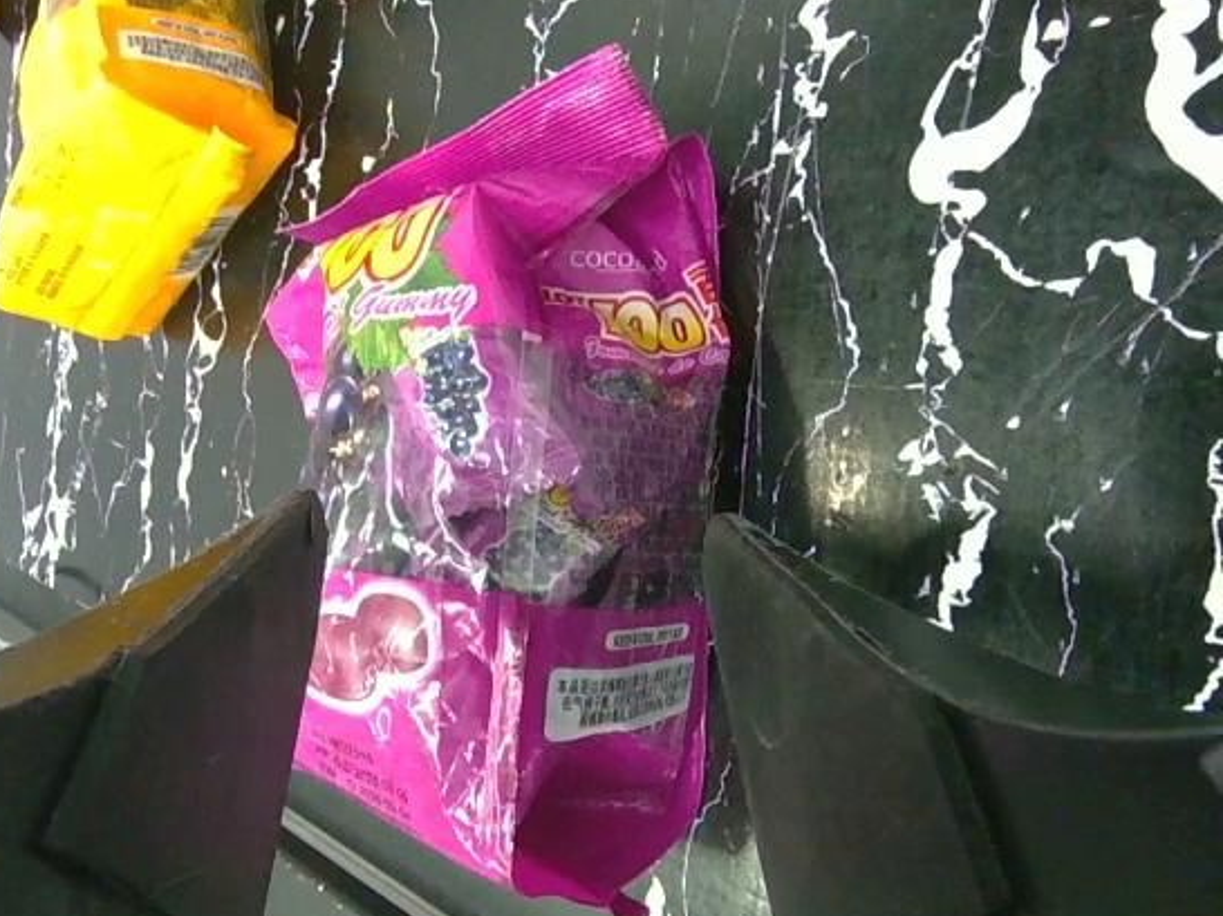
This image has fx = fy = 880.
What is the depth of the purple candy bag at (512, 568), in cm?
17.9
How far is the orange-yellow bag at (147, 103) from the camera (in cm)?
29.3
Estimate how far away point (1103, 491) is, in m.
0.153
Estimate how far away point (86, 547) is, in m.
0.421
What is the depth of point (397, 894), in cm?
26.9
